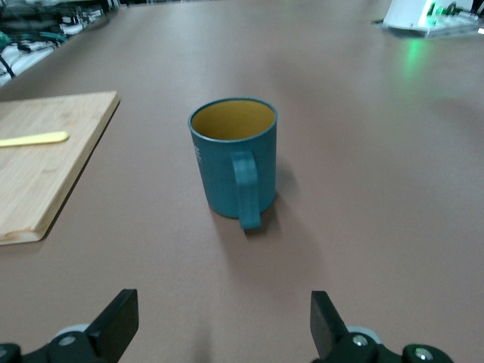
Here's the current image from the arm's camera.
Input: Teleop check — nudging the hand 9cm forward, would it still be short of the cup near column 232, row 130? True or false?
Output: true
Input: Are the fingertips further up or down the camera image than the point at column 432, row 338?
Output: up
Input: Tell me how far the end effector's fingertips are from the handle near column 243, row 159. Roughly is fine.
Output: approx 4in
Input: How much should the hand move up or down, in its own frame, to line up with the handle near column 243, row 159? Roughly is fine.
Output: 3in up
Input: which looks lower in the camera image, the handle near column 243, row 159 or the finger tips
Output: the finger tips
